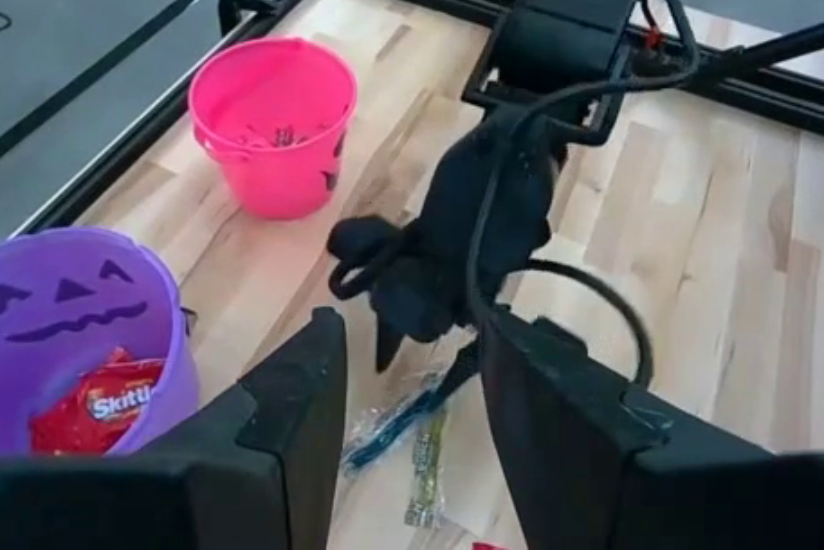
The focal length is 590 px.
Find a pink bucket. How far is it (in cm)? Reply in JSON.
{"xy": [274, 87], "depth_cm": 58.1}
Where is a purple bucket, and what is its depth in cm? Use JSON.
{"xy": [65, 294], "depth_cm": 43.4}
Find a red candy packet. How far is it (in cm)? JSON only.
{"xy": [91, 417], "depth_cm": 42.5}
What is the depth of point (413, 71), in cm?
70.4
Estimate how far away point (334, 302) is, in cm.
51.7
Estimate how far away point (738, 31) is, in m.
0.752
